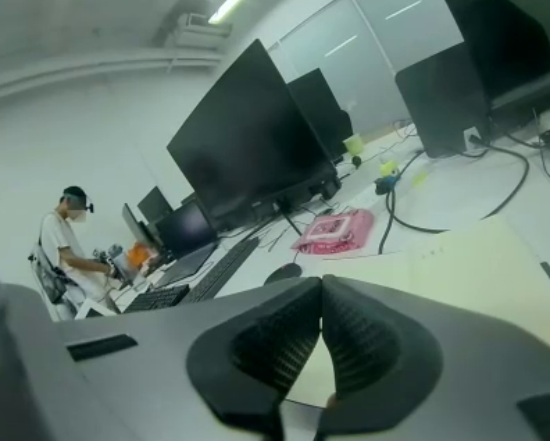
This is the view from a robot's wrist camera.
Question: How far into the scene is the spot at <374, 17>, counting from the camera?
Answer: 5.6 ft.

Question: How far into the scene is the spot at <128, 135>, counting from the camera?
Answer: 7.7 ft.

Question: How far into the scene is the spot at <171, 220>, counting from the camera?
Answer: 3.4 ft.

